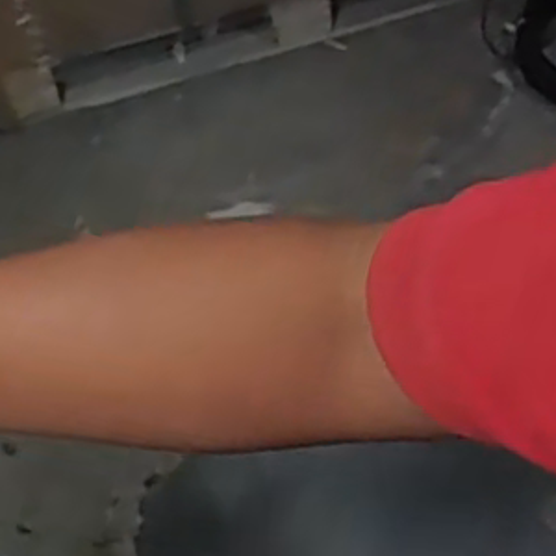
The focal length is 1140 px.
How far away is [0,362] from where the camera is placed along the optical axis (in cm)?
43.6

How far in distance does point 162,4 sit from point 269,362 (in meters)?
1.318

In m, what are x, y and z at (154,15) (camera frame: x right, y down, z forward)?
(-0.177, -0.380, 1.687)

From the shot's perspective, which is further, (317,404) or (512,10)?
(512,10)

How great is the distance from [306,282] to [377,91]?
1443mm

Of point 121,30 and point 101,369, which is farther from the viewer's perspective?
point 121,30

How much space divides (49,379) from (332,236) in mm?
122

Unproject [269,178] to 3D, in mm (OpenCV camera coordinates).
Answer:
(-11, -142, 1644)

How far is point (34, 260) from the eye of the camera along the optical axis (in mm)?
443

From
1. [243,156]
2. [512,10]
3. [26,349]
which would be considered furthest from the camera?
[512,10]

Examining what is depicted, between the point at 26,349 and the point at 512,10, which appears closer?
the point at 26,349

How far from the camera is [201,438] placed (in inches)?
18.06

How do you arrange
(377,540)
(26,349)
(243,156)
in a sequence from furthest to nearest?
(243,156) > (377,540) > (26,349)

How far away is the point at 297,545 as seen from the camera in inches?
50.53

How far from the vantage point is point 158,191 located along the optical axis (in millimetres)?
1635

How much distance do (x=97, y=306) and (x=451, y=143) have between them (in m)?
1.255

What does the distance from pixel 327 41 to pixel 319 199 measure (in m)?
0.325

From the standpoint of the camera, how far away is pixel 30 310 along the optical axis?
0.437 meters

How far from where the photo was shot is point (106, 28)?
1649 millimetres

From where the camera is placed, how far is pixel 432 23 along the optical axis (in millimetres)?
1820

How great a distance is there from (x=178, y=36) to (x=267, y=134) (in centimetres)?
20.8

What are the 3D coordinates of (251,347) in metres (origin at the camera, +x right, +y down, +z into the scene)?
(-0.010, 0.027, 0.441)

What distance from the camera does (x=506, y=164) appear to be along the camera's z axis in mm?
1607
